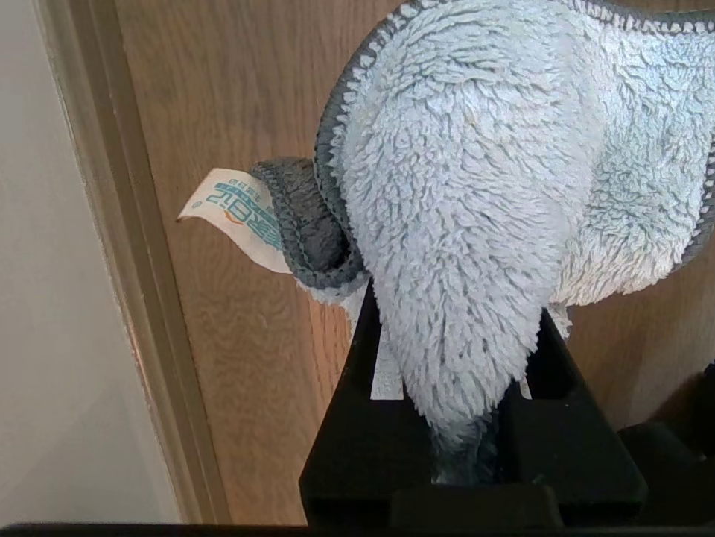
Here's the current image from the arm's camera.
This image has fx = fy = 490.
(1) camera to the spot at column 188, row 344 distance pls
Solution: 0.508 m.
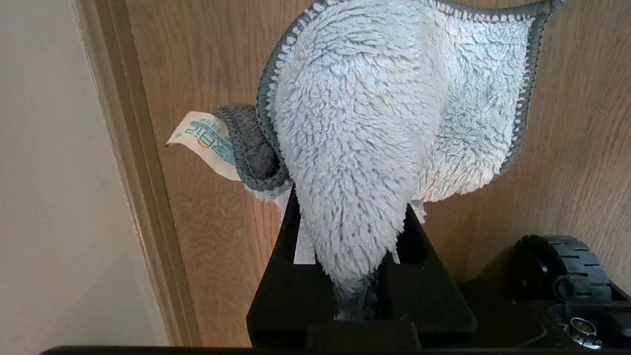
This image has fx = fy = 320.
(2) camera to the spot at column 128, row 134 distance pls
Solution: 0.412 m.
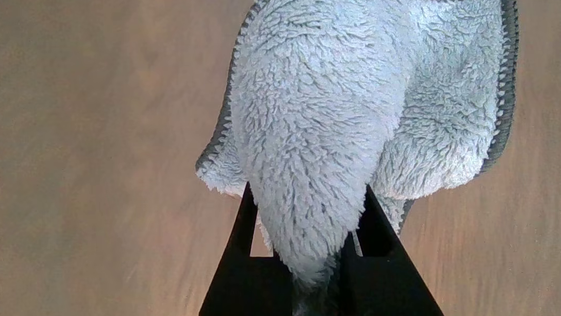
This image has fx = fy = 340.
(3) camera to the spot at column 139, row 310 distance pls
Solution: 0.238 m.
